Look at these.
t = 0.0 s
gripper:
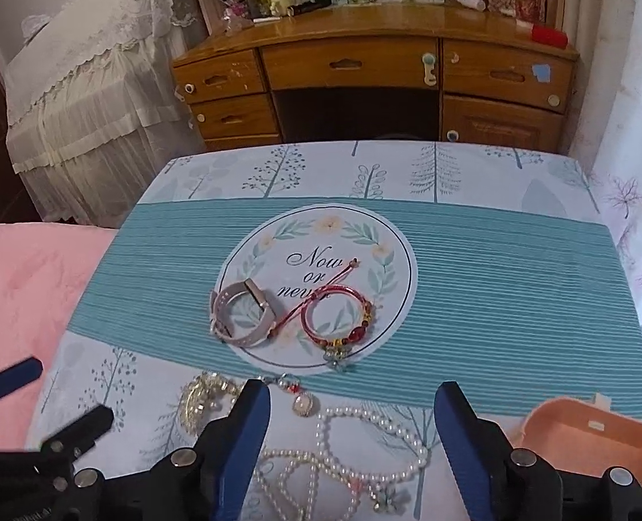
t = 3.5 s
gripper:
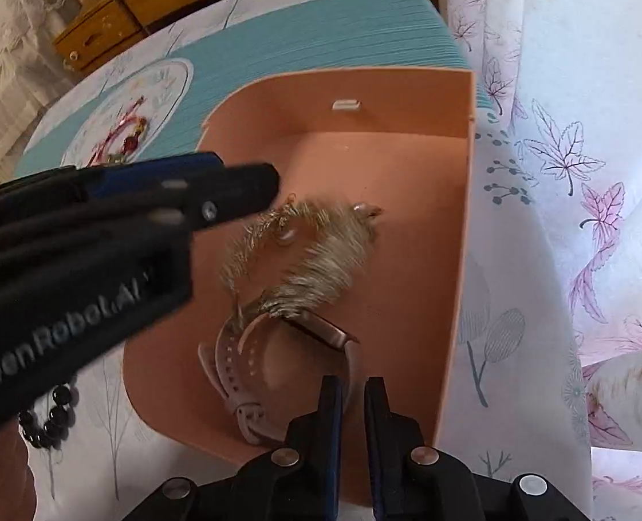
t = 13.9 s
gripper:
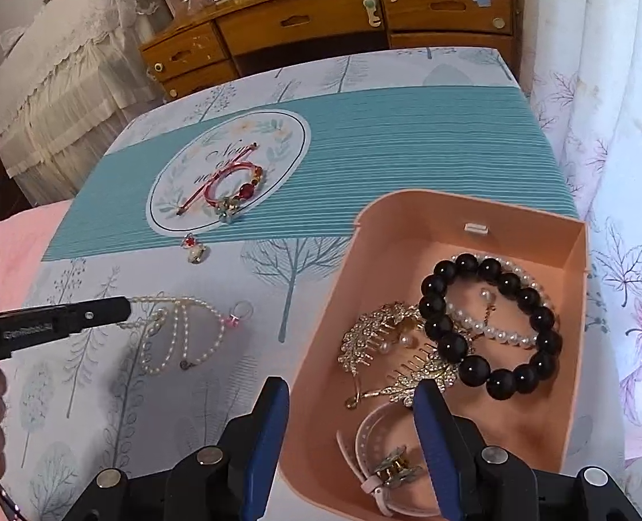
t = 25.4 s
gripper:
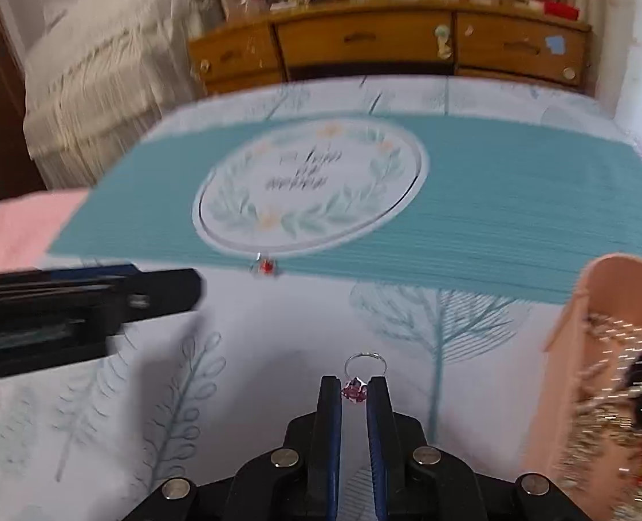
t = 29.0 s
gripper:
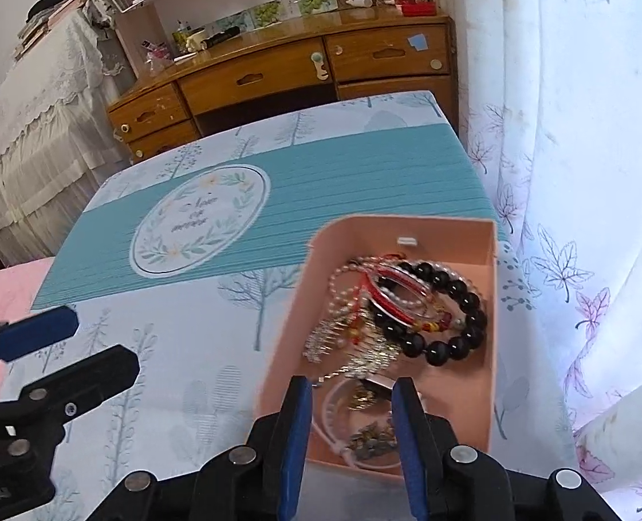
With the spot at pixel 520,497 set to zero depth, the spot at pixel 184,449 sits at 16.6 centimetres.
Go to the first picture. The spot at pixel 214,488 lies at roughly 6.2 centimetres from the camera.
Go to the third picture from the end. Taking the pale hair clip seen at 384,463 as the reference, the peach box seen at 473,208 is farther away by 3.9 centimetres.
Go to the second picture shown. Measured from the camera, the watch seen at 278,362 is 15.3 centimetres away.
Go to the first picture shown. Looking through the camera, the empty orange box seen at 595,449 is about 17.6 centimetres away.
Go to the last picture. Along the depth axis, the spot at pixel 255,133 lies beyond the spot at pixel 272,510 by 49.0 centimetres.
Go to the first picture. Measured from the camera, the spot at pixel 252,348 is 30.7 centimetres away.
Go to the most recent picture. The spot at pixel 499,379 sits 19.9 centimetres from the camera.
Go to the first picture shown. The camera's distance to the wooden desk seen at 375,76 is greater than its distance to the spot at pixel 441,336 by 56.9 centimetres.
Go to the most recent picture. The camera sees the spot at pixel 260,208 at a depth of 39.5 centimetres.
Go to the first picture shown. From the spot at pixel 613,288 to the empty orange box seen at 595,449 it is 17.2 centimetres.
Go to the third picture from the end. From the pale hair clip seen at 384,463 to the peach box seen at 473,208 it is 15.1 centimetres.
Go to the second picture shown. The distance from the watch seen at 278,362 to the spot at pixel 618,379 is 18.0 centimetres.
